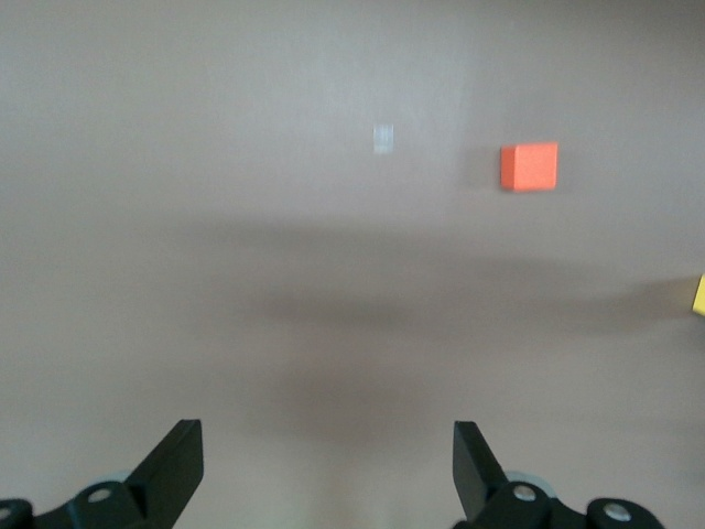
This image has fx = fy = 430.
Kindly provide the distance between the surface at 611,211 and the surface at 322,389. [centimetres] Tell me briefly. distance from the surface at 611,211 to the surface at 322,389 is roughly 45.4 centimetres
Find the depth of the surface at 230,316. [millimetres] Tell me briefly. The camera is separated from the surface at 230,316 by 574 millimetres.
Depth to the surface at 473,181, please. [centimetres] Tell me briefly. The surface at 473,181 is at a depth of 53.3 centimetres.
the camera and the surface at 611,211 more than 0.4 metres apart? yes
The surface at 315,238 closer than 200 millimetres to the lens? no
